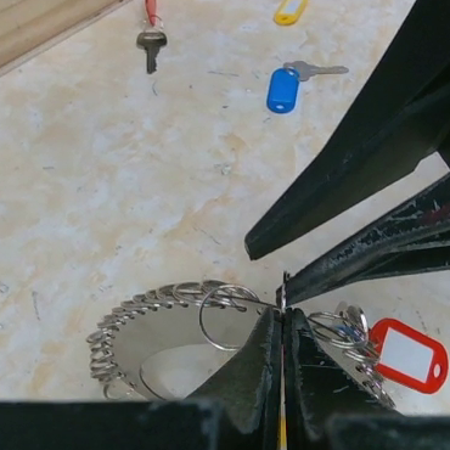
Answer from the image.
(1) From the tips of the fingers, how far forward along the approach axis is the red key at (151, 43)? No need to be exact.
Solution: Approx. 31 cm.
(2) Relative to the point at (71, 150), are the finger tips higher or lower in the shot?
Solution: Lower.
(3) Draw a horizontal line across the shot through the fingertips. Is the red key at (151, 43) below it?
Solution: No.
